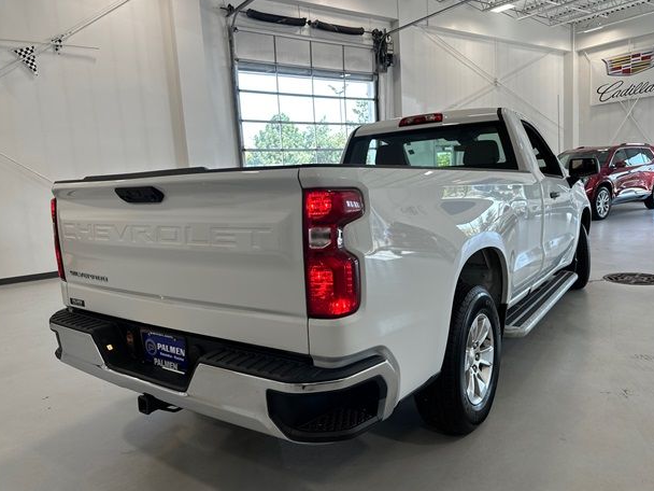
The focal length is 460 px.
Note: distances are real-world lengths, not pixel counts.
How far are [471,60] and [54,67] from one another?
36.7ft

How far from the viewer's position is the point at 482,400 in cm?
229

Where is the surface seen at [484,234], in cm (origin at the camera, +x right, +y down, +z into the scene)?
(76, -5, 219)

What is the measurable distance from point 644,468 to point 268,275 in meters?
1.79

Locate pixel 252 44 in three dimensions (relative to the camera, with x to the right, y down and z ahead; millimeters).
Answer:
(-1553, -4177, 9500)

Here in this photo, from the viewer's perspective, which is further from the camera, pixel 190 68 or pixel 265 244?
pixel 190 68

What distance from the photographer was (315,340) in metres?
1.42

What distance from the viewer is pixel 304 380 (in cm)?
138

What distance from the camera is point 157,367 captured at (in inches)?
74.0

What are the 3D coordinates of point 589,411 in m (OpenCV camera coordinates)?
(1.37, 0.87, 2.37)

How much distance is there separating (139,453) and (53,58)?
7.13m

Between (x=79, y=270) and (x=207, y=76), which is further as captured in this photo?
(x=207, y=76)

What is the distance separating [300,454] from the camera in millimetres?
2140

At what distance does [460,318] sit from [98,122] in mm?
7522

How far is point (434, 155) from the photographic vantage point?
11.0 feet

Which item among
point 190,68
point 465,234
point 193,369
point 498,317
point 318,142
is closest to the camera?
point 193,369

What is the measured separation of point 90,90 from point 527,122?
7027 millimetres

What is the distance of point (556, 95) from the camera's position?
54.0 ft

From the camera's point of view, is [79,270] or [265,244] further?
[79,270]

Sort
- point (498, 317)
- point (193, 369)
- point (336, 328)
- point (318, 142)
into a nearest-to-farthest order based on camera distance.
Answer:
point (336, 328) → point (193, 369) → point (498, 317) → point (318, 142)

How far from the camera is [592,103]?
54.0ft

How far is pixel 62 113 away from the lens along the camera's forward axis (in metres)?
7.33

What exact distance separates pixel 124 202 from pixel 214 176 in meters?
0.55
